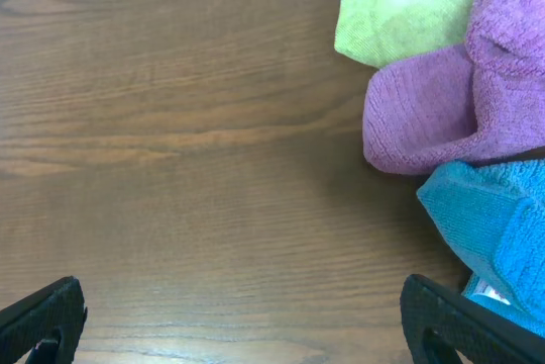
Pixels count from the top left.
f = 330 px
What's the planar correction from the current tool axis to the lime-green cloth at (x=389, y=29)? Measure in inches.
Shift 5.3 inches right and 2.9 inches up.
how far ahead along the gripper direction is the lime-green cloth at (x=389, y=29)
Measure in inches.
That'd be 9.8 inches.
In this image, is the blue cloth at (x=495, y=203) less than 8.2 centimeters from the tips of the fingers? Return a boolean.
False
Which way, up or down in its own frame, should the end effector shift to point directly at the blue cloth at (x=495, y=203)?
Move down.
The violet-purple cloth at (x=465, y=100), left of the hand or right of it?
For the violet-purple cloth at (x=465, y=100), it's right.
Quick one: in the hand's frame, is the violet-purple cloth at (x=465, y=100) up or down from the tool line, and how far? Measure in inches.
Go 0.8 inches up.
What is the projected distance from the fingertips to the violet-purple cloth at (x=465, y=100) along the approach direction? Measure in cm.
19.6 centimeters along the approach axis.
